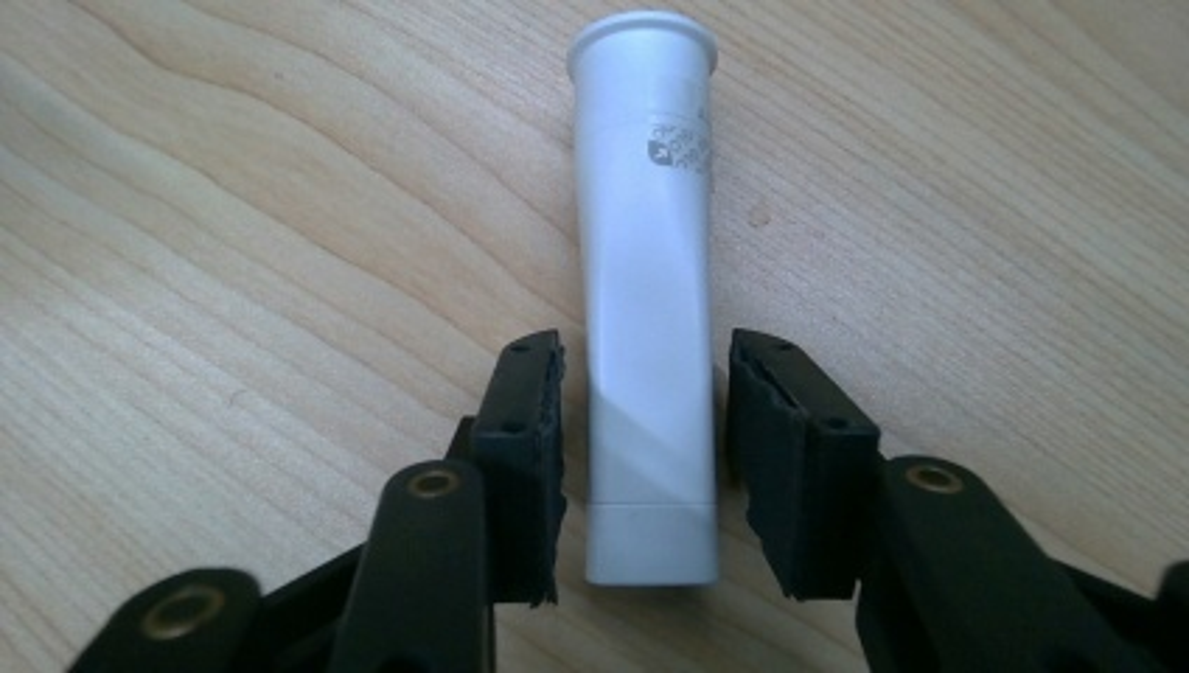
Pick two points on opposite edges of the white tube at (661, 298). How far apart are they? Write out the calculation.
Actual size ≈ 1.9 cm
Edge pixels: (587, 298), (708, 298)
Size in the image = 708 - 587 = 121 px
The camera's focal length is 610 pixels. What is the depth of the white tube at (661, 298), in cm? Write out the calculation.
Depth = focal length × actual size / size in the image = 610 × 1.9 / 121 = 9.6 cm
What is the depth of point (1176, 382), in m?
0.115
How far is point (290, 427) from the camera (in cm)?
11.1
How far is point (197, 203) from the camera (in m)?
0.118
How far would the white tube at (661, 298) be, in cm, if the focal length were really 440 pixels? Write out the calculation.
Depth = focal length × actual size / size in the image = 440 × 1.9 / 121 = 6.9 cm
